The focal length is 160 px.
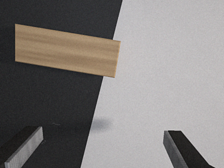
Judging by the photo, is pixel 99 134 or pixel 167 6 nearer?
pixel 167 6

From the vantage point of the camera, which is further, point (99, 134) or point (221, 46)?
point (99, 134)

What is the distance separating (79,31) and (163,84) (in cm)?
7.9

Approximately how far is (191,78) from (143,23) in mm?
58

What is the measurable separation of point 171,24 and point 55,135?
0.137 m

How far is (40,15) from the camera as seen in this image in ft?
0.400

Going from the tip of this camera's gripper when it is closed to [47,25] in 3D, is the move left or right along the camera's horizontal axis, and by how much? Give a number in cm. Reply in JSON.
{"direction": "left", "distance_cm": 4.3}

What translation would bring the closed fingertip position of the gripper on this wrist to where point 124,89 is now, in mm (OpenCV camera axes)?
(17, -31, 22)

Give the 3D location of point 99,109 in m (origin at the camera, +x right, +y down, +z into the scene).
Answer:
(-0.011, 0.023, 0.141)

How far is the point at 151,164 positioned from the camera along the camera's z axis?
0.499ft

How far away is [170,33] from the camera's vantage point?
121mm

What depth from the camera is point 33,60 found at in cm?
11.7

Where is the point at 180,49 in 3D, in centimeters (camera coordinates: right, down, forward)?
(5.2, -2.6, 12.4)

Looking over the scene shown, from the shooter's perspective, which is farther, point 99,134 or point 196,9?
point 99,134

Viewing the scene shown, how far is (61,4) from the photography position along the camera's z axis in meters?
0.119

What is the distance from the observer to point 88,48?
112 mm

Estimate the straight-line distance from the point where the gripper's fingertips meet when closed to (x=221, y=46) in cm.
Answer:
11.1

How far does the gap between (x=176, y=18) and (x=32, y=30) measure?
104mm

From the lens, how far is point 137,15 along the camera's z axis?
119 millimetres

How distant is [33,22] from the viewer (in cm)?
12.3

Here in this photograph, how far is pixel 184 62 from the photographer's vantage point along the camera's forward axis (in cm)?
12.6

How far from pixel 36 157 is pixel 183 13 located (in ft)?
0.593

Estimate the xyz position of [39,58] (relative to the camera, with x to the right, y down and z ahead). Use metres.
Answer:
(-0.052, -0.019, 0.116)

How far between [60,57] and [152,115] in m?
0.089
